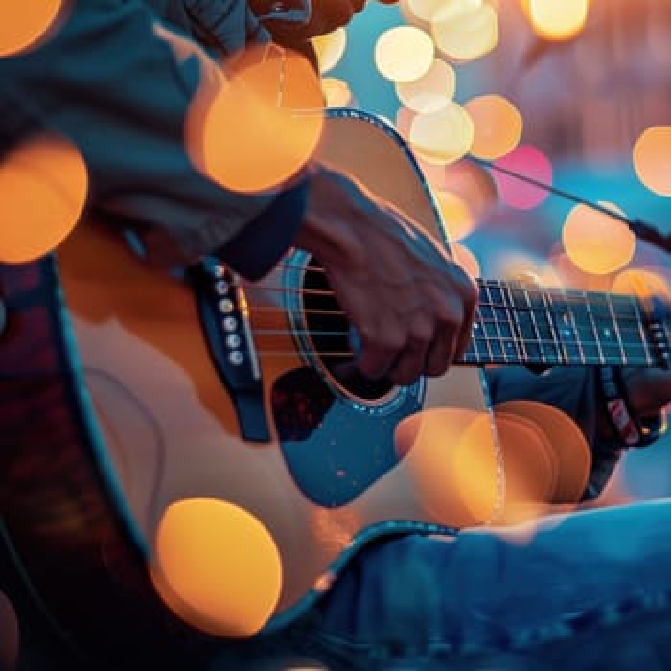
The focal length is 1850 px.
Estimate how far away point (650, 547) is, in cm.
139.2
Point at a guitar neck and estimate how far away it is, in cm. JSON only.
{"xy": [606, 330], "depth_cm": 188.0}
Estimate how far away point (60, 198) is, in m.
1.29
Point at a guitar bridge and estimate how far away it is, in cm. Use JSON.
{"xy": [231, 344], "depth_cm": 139.2}
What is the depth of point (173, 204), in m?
1.31
